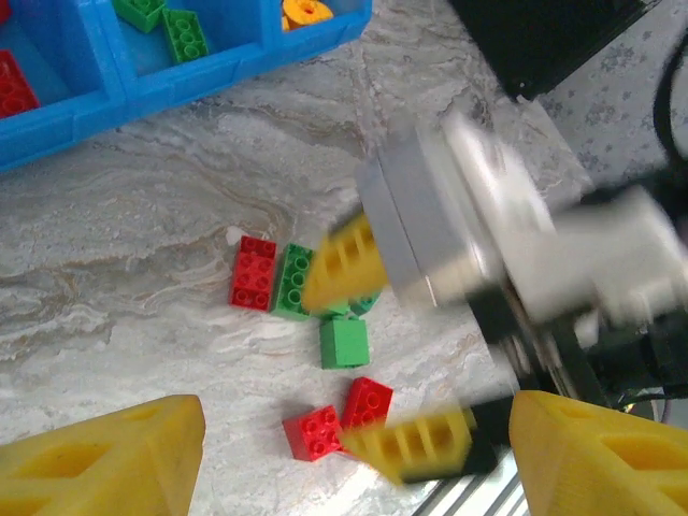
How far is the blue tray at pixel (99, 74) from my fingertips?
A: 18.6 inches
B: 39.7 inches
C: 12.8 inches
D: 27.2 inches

C

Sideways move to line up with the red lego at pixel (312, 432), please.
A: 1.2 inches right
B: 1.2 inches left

B

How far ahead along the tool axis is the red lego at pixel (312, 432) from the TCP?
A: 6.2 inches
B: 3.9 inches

A

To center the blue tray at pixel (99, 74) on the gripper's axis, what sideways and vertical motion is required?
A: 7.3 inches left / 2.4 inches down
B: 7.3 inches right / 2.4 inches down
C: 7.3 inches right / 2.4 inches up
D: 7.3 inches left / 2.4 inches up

D

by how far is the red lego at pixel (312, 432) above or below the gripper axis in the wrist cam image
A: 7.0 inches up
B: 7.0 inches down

B

